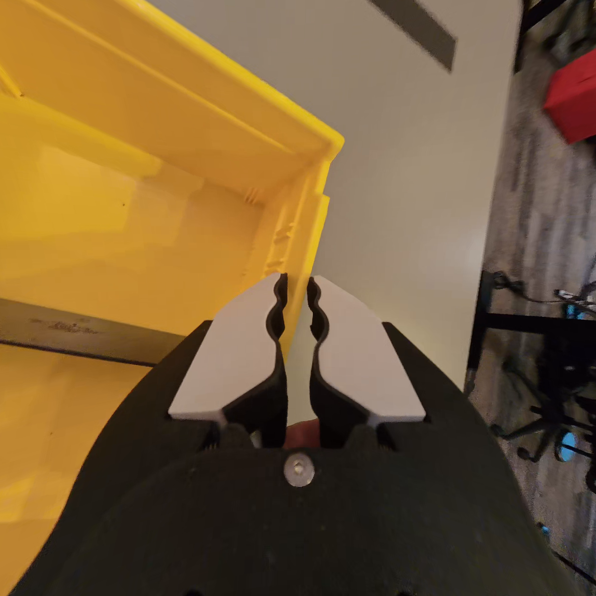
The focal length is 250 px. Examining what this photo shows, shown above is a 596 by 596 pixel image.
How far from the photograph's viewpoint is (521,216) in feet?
5.265

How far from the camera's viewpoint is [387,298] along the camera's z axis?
0.925 ft

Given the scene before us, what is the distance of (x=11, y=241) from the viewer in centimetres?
15.6

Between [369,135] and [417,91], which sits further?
[417,91]

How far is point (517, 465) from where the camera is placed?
5.471 feet

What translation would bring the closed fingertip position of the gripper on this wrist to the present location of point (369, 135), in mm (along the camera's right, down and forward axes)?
(77, -164, 125)

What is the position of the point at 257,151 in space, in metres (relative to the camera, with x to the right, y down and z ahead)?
(-0.026, -0.094, 0.160)

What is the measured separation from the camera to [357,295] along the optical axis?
0.266m

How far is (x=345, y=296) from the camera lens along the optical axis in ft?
0.356

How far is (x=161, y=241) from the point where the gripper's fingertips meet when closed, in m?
0.118

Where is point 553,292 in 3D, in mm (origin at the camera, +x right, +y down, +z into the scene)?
(1845, -39, 1807)

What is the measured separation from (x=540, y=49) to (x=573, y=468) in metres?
3.076

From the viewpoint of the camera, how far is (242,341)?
8.4cm

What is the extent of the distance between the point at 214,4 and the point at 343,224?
8.15 inches

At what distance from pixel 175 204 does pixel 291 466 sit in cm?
19.9

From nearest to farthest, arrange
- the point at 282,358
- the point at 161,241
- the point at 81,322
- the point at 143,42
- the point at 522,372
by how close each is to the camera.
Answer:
the point at 282,358, the point at 143,42, the point at 81,322, the point at 161,241, the point at 522,372

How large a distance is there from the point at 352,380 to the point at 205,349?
47 millimetres

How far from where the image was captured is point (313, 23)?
0.239 metres

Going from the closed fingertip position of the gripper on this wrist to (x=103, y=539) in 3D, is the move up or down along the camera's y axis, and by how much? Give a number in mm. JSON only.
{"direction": "down", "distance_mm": 49}

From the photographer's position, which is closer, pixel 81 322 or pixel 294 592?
pixel 294 592

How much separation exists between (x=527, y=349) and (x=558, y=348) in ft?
0.771

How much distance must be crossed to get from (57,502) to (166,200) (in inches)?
8.71

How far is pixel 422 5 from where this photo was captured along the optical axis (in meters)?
0.294

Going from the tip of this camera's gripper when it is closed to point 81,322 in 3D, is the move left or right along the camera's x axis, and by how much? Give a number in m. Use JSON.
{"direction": "left", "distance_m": 0.137}

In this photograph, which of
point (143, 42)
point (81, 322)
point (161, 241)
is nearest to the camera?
point (143, 42)

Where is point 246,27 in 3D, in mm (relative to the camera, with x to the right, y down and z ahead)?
(-45, -232, 215)
